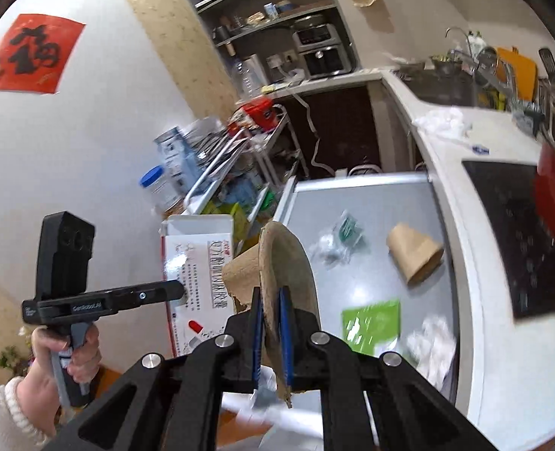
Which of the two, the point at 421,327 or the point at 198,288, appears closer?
the point at 198,288

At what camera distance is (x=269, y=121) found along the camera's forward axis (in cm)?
114.9

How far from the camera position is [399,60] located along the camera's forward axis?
0.782 metres

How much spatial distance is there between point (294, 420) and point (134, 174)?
2.551 feet

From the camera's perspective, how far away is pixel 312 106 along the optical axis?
1235 millimetres

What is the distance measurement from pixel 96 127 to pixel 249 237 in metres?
0.749

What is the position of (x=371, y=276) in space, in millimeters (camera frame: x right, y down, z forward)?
(160, 86, 367)

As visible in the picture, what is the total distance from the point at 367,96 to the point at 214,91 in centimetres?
85.5

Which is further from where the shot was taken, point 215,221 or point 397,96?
point 397,96

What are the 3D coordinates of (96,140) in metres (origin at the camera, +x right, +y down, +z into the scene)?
(-0.539, -0.269, 0.507)

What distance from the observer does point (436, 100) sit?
2.663ft

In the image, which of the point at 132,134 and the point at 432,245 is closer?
the point at 432,245

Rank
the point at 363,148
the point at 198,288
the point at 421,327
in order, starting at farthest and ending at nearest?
the point at 363,148 > the point at 421,327 > the point at 198,288

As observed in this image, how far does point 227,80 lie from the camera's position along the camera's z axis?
1200mm

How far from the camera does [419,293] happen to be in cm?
30.9

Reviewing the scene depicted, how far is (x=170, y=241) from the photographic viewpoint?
211 mm

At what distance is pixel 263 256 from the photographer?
0.115 m

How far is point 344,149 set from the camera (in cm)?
142.8

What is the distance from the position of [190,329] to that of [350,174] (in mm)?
1381

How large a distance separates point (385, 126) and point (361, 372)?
1.447 meters

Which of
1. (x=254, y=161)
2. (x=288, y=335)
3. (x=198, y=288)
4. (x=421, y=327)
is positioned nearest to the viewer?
(x=288, y=335)

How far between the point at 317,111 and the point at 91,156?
1185mm

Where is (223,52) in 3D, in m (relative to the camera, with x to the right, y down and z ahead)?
(-0.315, -1.068, 1.106)
